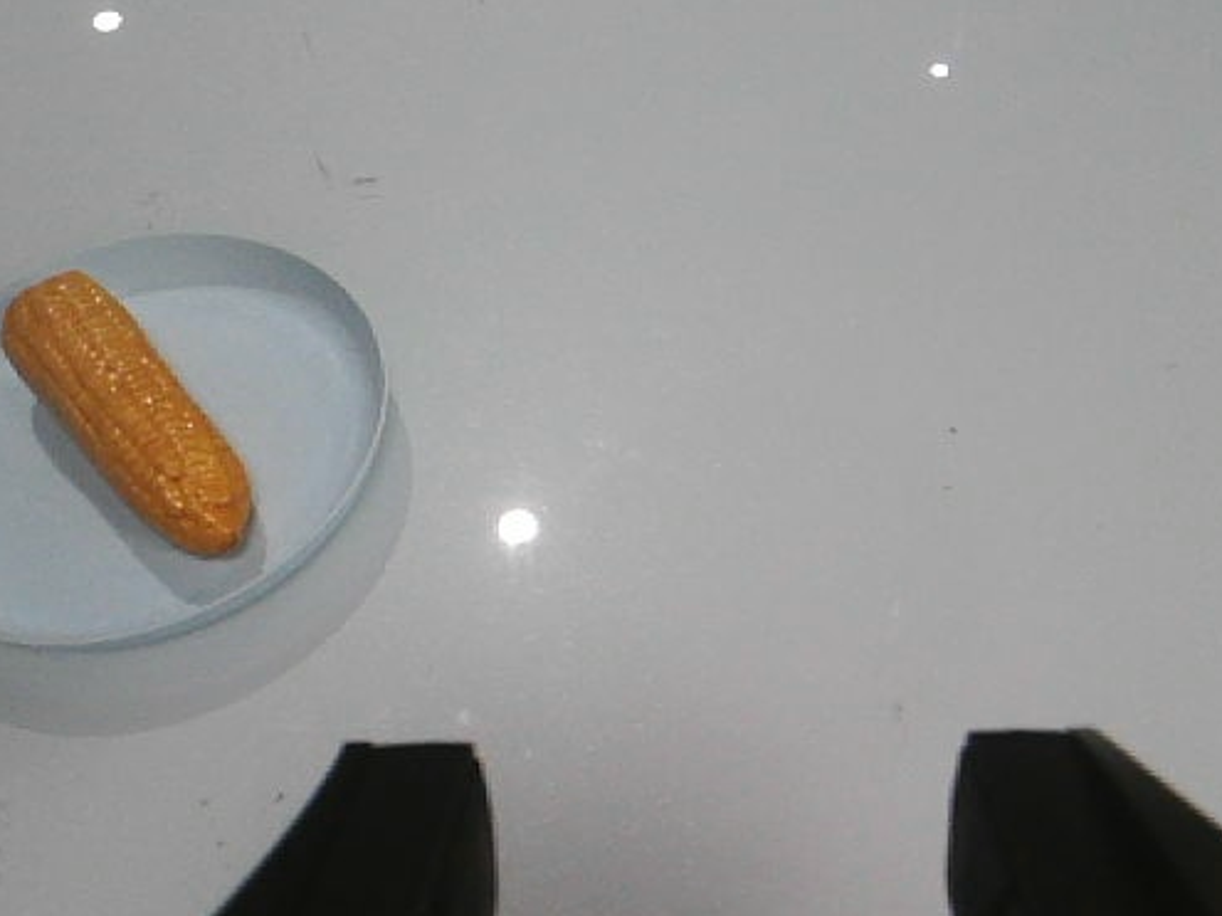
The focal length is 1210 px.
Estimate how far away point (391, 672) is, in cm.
40.7
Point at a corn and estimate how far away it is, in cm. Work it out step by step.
Pixel: (77, 346)
Edges: (88, 453), (177, 379)
Size in the image = √((177 − 88)² + (453 − 379)²) = 116 px
True size ≈ 3.9 cm
Distance from the camera = focal length × true size ÷ size in the image = 1210 × 3.9 ÷ 116 = 40.7 cm
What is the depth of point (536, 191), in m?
0.533
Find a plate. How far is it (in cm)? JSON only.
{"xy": [28, 551], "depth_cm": 43.4}
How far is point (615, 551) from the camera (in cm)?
43.1
